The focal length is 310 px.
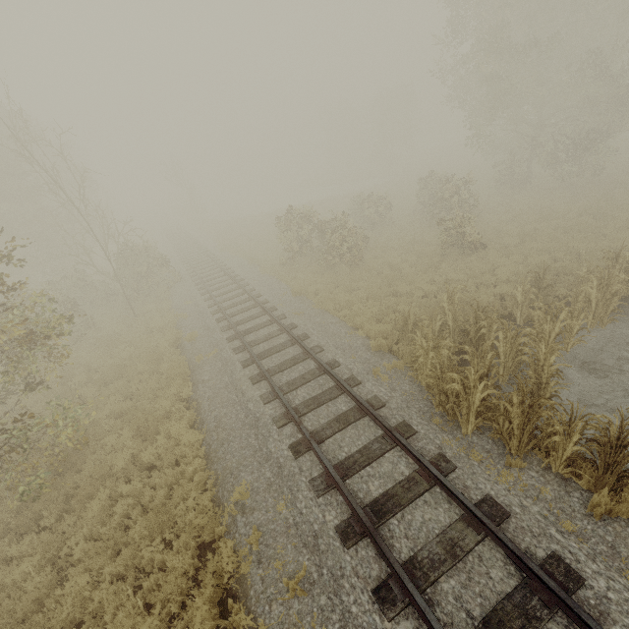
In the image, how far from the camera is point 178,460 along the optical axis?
323 inches

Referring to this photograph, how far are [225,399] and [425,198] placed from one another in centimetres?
1997

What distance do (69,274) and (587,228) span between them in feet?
90.9

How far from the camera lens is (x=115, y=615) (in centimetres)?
545

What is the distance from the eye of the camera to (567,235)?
50.2 ft

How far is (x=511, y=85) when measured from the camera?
19.8 meters

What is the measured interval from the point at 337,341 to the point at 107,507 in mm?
7452

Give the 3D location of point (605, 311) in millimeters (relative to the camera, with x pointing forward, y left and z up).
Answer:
(9062, -8397, 99)

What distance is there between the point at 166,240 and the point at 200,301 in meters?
22.9

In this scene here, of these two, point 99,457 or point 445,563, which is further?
point 99,457

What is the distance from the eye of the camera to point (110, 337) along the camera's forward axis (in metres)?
15.1

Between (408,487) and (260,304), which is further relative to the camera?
(260,304)

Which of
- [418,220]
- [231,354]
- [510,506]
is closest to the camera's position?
[510,506]

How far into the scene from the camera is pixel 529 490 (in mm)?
5480

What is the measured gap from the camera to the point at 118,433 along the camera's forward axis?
9422 millimetres

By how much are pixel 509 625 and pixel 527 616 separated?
0.86 feet

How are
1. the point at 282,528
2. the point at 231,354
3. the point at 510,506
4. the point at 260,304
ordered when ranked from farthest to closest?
1. the point at 260,304
2. the point at 231,354
3. the point at 282,528
4. the point at 510,506

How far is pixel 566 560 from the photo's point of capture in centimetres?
446

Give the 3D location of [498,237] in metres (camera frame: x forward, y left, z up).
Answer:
(16.08, -9.42, 3.94)

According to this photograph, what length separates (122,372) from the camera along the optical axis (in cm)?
1216

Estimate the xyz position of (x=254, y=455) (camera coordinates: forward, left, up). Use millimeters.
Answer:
(7344, 1411, -3293)

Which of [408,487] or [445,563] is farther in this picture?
[408,487]
